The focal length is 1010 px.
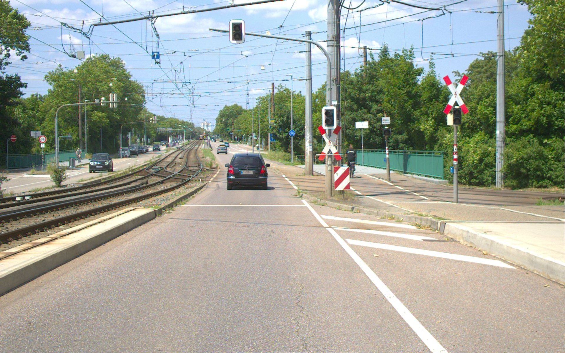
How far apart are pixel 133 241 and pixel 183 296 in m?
7.55

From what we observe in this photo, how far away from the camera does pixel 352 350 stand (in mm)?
8112

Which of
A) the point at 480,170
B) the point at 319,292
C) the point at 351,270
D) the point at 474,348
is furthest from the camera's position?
the point at 480,170

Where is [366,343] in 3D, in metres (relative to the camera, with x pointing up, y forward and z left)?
(-1.42, 8.45, -0.72)

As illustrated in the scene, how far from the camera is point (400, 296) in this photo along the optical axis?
11.2 metres

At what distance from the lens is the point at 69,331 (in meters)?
8.90

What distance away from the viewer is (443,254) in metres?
16.2

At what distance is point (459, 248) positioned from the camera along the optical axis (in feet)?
57.4

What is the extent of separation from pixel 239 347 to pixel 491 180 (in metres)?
36.8

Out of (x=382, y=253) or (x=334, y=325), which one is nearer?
(x=334, y=325)

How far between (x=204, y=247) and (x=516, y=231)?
544cm

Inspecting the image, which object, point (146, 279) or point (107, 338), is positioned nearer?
point (107, 338)

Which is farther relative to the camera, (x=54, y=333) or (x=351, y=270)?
(x=351, y=270)

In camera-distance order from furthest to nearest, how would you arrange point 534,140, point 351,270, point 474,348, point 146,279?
point 534,140 > point 351,270 > point 146,279 > point 474,348

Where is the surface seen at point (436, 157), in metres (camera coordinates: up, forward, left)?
(0.75, 50.22, -7.78)

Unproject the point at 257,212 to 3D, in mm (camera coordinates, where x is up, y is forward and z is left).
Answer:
(-1096, 28117, 660)

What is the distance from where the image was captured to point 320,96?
2374 inches

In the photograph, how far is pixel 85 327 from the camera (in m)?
9.15

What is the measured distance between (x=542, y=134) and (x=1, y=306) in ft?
115

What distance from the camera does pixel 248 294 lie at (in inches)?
446

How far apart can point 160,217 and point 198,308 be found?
49.8 ft

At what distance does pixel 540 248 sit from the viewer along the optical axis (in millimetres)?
14527

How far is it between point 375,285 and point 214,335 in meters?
3.92
